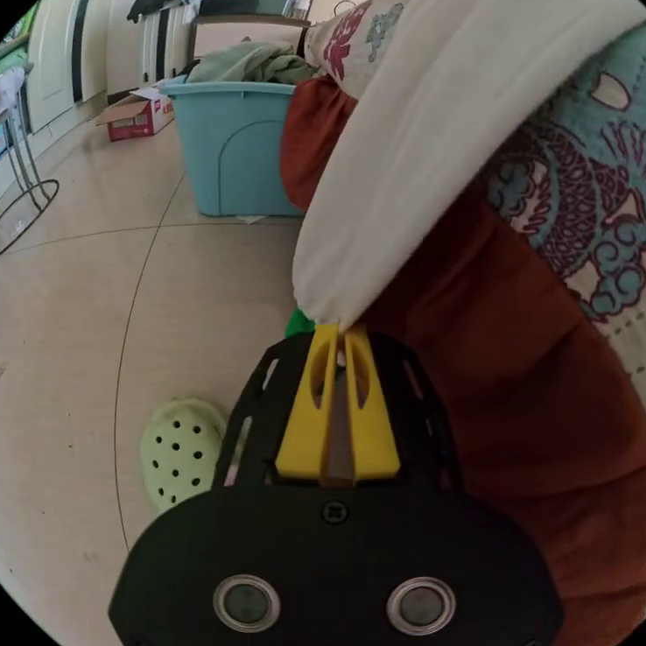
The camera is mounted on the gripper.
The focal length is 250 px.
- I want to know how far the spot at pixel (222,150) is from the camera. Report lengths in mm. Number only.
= 402
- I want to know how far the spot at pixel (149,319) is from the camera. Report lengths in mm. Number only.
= 387
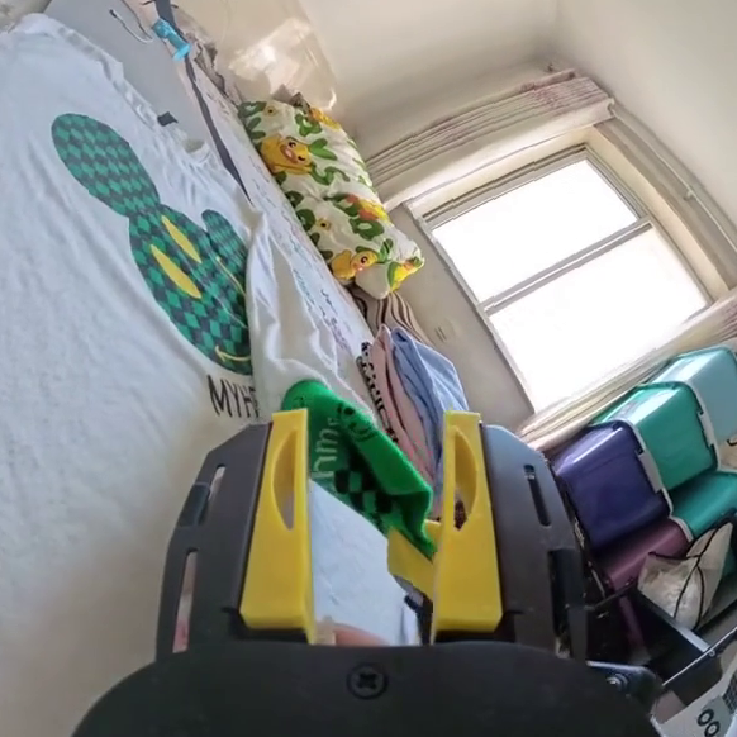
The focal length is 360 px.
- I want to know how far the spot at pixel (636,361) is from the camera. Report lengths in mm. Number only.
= 1790
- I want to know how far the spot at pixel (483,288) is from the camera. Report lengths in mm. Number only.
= 2611
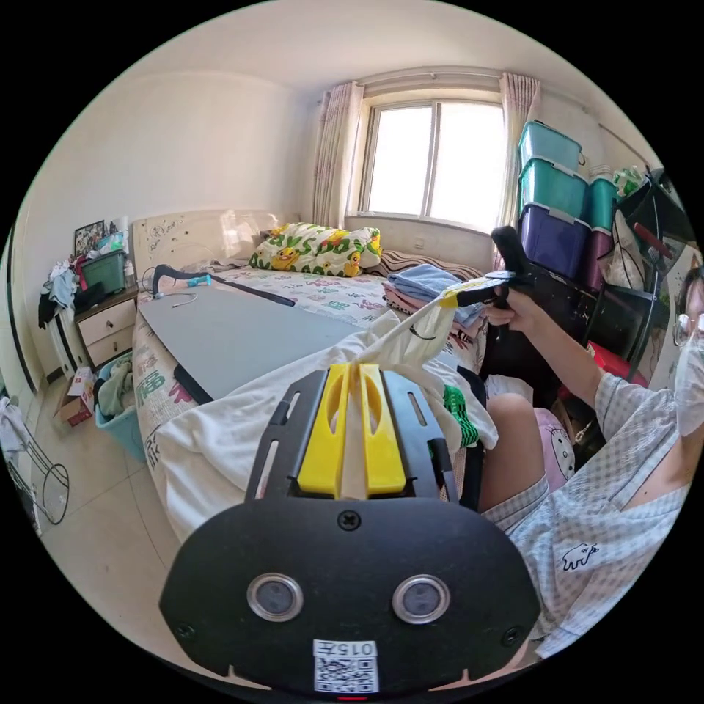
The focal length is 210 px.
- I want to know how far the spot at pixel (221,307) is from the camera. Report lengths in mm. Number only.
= 853
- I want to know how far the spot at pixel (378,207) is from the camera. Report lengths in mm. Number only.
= 2311
